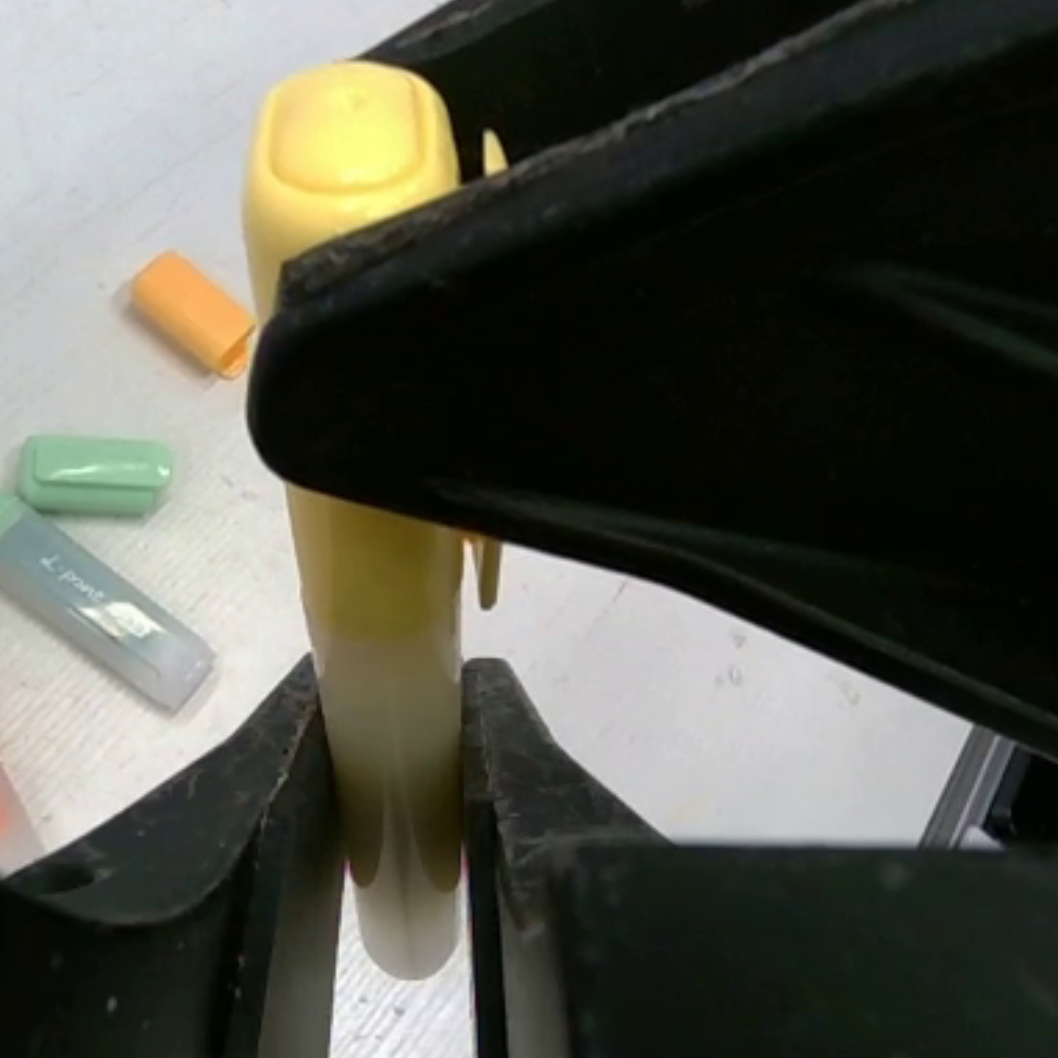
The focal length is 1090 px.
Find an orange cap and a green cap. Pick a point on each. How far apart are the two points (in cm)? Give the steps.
Orange cap: pixel (176, 298), depth ≈ 36.5 cm
Green cap: pixel (70, 476), depth ≈ 33.4 cm
Difference across the image ≈ 6.7 cm
Depth difference = 36.5 - 33.4 = 3.1 cm
Straight-line distance = √(difference across the image² + depth difference²) = √(6.7² + 3.1²) = 7.4 cm
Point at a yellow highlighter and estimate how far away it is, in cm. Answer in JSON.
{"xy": [354, 145], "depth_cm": 7.2}
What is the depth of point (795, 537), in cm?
7.7
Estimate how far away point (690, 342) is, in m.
0.067
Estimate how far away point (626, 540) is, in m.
0.079
